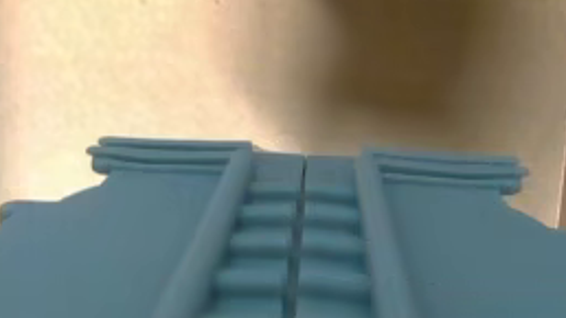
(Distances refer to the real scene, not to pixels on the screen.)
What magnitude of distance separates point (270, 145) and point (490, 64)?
63 mm

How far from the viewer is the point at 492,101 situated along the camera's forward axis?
7.43 inches

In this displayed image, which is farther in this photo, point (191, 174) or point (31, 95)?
point (31, 95)

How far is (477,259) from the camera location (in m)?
0.077

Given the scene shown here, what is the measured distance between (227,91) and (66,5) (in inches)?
1.93

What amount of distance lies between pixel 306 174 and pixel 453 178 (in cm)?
2.0

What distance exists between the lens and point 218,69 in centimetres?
19.1

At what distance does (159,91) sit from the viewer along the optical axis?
0.194 meters

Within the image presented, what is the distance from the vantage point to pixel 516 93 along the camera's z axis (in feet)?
0.615

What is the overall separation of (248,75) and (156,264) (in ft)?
0.399

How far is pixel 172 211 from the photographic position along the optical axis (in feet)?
0.281

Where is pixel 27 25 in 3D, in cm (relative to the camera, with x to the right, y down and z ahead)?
(-6.9, -3.7, 19.2)

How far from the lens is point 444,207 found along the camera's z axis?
0.089 metres

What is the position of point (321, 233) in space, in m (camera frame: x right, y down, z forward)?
(0.004, 0.008, 0.081)

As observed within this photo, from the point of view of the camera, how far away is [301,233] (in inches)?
3.32

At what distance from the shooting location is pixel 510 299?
70mm

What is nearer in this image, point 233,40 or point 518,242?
point 518,242

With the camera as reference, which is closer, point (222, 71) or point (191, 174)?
point (191, 174)

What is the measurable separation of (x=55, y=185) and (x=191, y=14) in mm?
62

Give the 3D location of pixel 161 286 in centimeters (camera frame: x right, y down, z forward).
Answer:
(-1.2, 1.2, 7.0)

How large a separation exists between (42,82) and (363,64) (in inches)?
3.45
